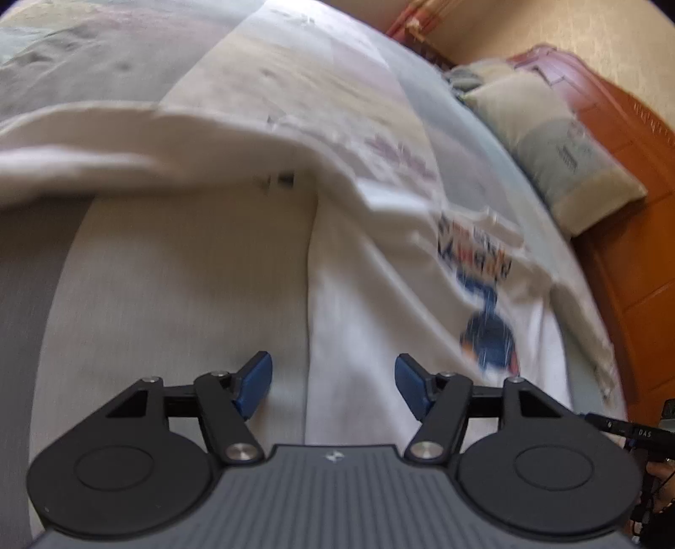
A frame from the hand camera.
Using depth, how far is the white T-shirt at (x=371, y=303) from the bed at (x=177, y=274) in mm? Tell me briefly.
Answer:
124 mm or so.
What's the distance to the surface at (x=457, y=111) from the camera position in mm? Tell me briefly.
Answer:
The surface at (x=457, y=111) sits about 757 mm away.
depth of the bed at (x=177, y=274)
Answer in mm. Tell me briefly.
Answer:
Maybe 151 mm.
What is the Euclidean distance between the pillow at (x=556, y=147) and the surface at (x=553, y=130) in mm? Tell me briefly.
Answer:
69 mm
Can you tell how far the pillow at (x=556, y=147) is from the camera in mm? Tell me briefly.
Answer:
723 mm.
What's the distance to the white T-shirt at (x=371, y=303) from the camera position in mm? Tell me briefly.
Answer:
Roughly 209 mm from the viewpoint.
